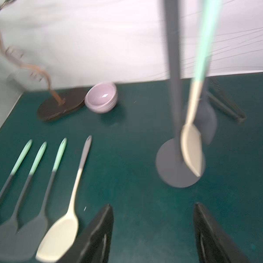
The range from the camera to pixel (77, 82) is 74.3cm.
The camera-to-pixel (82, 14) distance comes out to 48.0cm.
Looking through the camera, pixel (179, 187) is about 38.6cm away.
